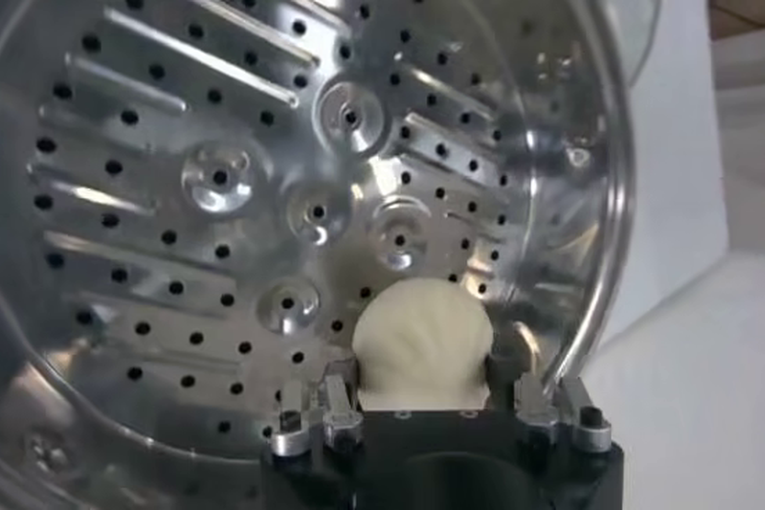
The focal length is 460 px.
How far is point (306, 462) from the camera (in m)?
0.140
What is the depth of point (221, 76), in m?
0.206
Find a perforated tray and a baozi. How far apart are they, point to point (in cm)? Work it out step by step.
Perforated tray: at (222, 208), depth ≈ 22.0 cm
Baozi: at (419, 337), depth ≈ 23.2 cm
Gap across the image ≈ 11.5 cm
Depth gap = 23.2 - 22.0 = 1.2 cm
Distance = sqrt(gap across the image^2 + depth gap^2) = sqrt(11.5^2 + 1.2^2) = 11.6 cm
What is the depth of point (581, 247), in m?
0.259
